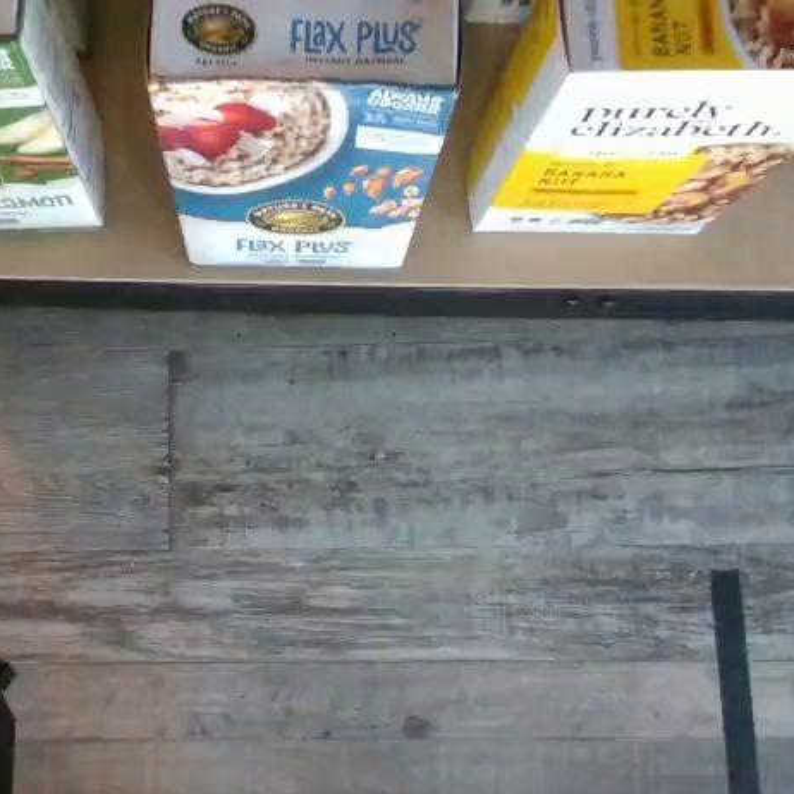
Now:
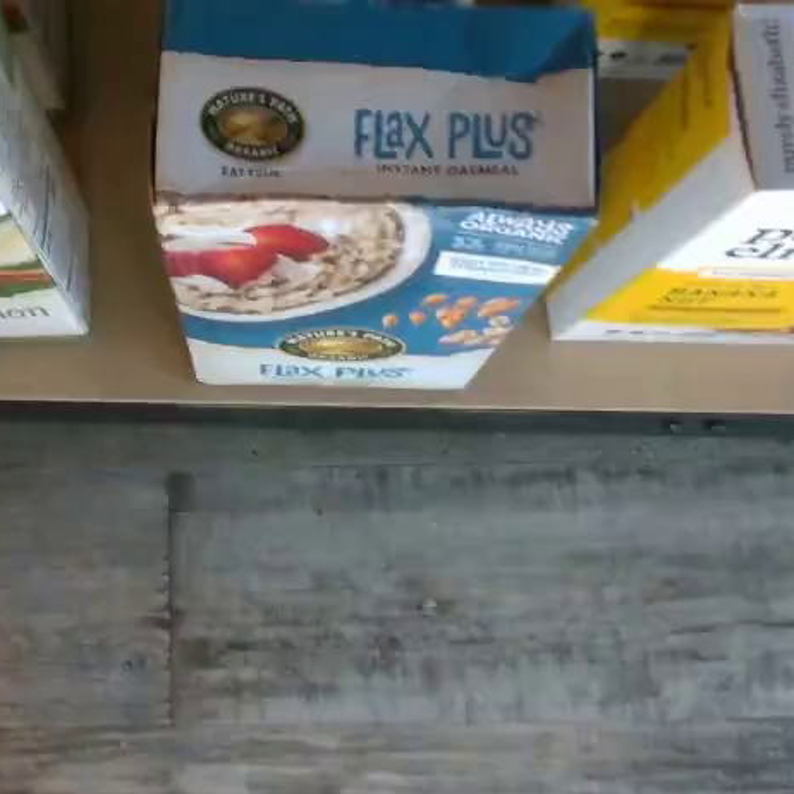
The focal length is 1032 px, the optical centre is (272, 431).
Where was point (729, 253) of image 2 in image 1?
[573, 132]
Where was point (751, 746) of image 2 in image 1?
[642, 567]
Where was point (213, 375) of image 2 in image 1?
[201, 251]
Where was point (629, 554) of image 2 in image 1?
[543, 414]
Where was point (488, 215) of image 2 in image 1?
[384, 92]
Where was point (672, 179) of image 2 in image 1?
[531, 78]
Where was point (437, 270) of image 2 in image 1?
[357, 143]
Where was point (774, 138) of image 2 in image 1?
[585, 35]
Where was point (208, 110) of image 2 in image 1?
[187, 19]
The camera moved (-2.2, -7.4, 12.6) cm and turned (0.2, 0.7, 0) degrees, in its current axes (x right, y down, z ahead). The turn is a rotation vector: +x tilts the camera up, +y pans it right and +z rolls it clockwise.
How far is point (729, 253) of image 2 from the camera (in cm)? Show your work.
Match in image 1: (573, 132)
Lens distortion: small
With the camera's turn undone = (573, 132) rotated by (-0.2, -0.7, 0) degrees = (559, 137)
Disparity in x = 559 - 729 = -170 px
Pixels from centre = 559 - 272 = 287 px
Depth = (focal length · move right - pixels from centre · move ahead) / disparity = (1032 · (-2.2) - 287 · 12.6) / (-170) = (-2270.4 - 3616.2) / (-170) = -5886.6 / (-170) = 34.6 cm
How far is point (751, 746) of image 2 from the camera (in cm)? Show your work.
Match in image 1: (642, 567)
Lens distortion: small
With the camera's turn undone = (642, 567) rotated by (-0.2, -0.7, 0) degrees = (628, 570)
Disparity in y = 570 - 746 = -176 px
Pixels from centre = 570 - 431 = 139 px
Depth = (focal length · move down - pixels from centre · move ahead) / disparity = (1032 · (-7.4) - 139 · 12.6) / (-176) = (-7636.8 - 1751.4) / (-176) = -9388.2 / (-176) = 53.3 cm
